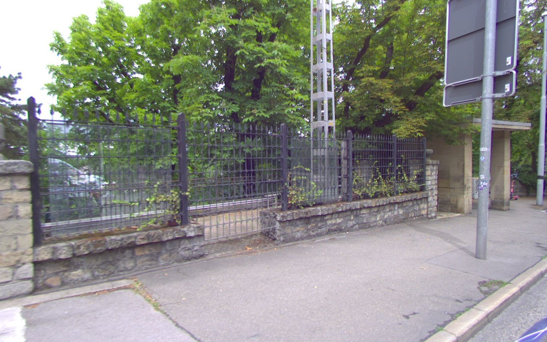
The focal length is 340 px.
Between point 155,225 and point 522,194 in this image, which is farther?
point 522,194

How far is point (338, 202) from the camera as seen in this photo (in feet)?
24.2

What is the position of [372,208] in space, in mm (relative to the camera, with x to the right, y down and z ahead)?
(2310, 836, 8047)

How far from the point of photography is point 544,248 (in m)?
7.01

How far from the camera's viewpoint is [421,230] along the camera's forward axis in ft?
26.7

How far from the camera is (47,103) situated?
38.6 ft

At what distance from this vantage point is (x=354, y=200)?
25.5ft

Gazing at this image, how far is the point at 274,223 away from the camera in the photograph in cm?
610

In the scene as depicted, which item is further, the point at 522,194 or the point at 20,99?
the point at 20,99

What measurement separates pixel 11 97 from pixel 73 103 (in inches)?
774

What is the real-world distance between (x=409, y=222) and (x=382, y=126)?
158 inches

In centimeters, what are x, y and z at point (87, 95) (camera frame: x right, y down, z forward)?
(-669, -260, 1177)

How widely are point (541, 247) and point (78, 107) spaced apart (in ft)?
45.5

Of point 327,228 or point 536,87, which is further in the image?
point 536,87

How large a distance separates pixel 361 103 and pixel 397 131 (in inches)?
50.5

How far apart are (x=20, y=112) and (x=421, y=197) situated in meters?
29.6

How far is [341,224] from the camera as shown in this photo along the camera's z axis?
728 centimetres

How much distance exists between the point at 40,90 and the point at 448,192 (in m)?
15.5

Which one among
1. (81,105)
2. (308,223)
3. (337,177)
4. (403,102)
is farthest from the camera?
(81,105)

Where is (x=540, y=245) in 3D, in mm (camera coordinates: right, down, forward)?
(5456, 1473, 7205)

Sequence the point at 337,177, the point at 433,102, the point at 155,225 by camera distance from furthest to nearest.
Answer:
the point at 433,102 > the point at 337,177 > the point at 155,225

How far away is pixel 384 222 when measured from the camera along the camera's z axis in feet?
28.0

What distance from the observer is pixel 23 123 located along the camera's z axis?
26470mm
